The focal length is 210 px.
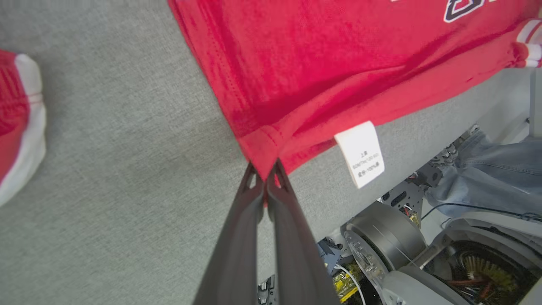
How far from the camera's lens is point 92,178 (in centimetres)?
12.7

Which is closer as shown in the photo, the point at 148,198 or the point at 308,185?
the point at 148,198

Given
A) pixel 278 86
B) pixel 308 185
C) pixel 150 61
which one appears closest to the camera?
pixel 150 61

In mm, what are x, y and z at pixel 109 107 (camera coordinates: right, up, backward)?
(-96, 24, -121)

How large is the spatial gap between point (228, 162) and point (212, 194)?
0.03 metres

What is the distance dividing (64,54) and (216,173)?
0.366 ft

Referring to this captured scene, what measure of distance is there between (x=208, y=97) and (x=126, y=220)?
10.2 centimetres

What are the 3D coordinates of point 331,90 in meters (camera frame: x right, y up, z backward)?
(0.045, 0.042, -0.153)

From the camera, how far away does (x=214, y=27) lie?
0.414 feet

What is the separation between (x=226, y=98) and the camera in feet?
0.45

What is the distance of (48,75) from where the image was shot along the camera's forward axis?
10.9cm

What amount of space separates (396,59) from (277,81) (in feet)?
0.37

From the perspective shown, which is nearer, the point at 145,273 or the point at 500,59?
the point at 145,273

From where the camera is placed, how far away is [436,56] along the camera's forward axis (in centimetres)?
18.4

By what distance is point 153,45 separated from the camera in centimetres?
12.0

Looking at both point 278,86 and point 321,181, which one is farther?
point 321,181

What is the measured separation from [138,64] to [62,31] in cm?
4.1

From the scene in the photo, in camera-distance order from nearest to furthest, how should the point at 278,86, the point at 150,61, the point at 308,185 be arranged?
the point at 150,61 < the point at 278,86 < the point at 308,185

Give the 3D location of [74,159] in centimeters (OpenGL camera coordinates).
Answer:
(-11.8, -0.7, -12.1)

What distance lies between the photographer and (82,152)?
0.12 metres

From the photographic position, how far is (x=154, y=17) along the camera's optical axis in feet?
0.38

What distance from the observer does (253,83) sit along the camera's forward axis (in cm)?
14.3

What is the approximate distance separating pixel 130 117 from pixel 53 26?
2.39 inches
